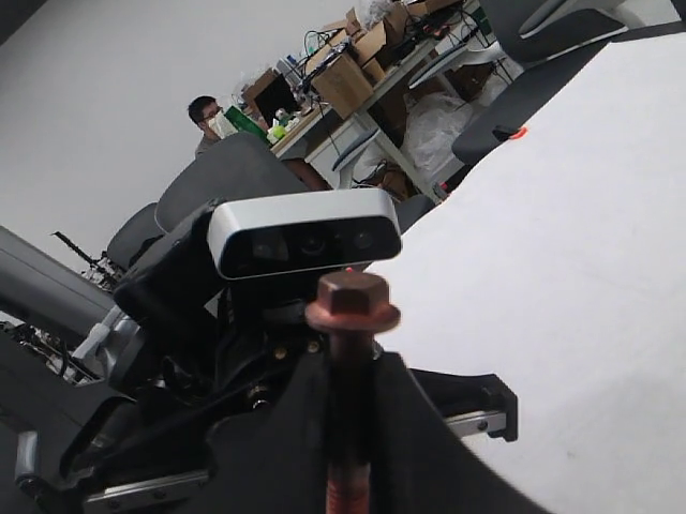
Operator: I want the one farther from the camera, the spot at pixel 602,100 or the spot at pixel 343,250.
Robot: spot at pixel 602,100
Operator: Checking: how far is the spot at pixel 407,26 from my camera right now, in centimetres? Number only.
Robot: 200.0
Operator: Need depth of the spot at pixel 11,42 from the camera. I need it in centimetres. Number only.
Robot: 269.6
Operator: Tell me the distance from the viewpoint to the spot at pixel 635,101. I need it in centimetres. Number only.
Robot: 50.1
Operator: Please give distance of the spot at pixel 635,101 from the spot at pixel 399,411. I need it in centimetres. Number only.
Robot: 51.5
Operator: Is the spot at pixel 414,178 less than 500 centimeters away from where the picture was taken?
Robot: yes
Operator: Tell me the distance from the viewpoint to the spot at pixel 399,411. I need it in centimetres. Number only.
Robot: 8.5
